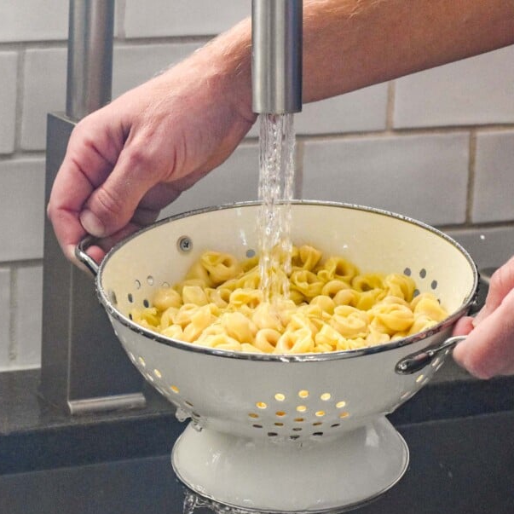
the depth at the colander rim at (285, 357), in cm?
Looks like 99.0 cm.
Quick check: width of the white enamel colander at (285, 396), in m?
Probably around 0.208 m.
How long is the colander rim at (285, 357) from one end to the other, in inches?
I'd put the colander rim at (285, 357) at 9.1 in.
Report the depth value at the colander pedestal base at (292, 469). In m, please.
It's about 1.097 m away.
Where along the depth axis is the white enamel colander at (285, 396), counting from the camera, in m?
About 1.014 m from the camera.
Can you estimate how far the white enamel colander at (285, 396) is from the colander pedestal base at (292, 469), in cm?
The distance is about 9.9 cm.
